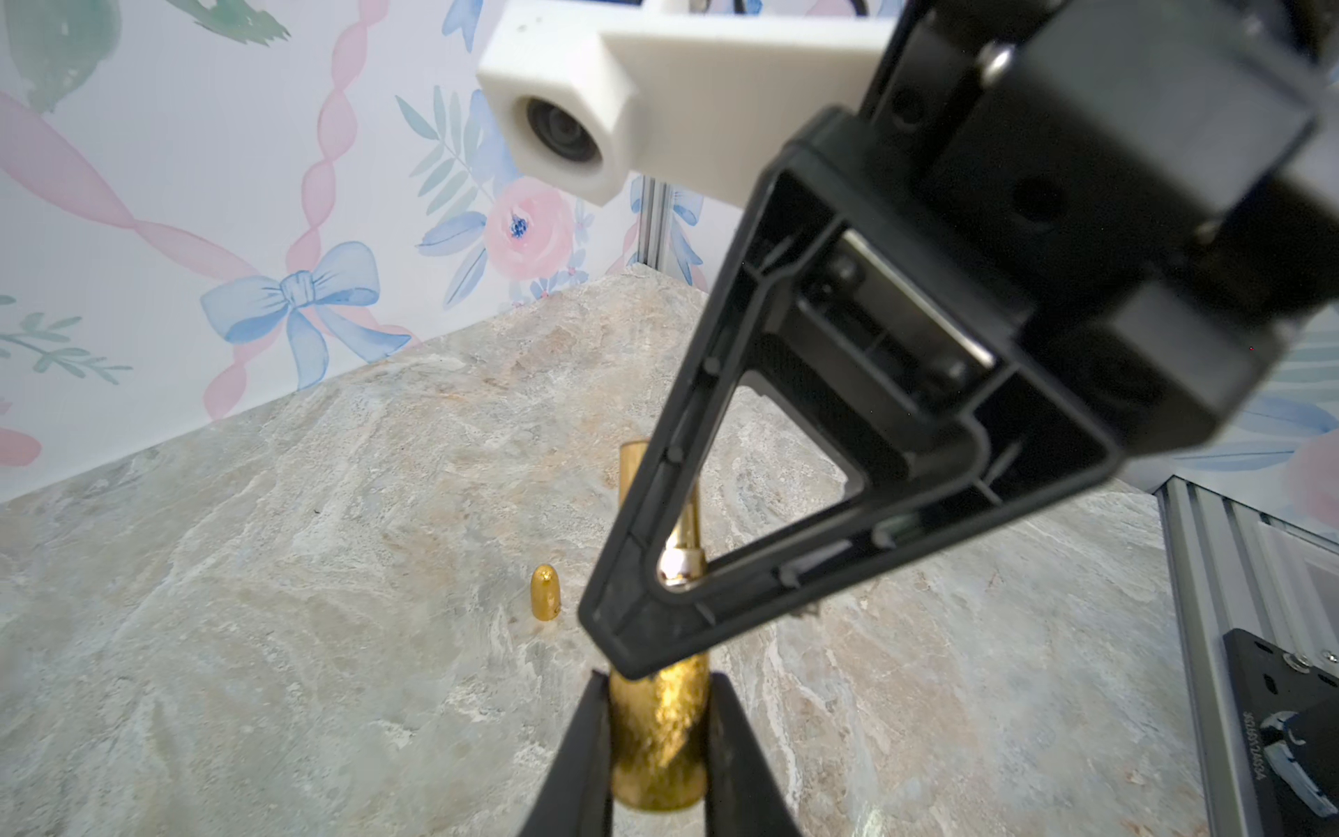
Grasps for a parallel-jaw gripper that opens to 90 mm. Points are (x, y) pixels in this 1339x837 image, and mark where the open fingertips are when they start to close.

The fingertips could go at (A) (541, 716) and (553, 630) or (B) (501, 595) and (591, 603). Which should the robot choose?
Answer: B

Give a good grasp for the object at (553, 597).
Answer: [[524, 576], [568, 626]]

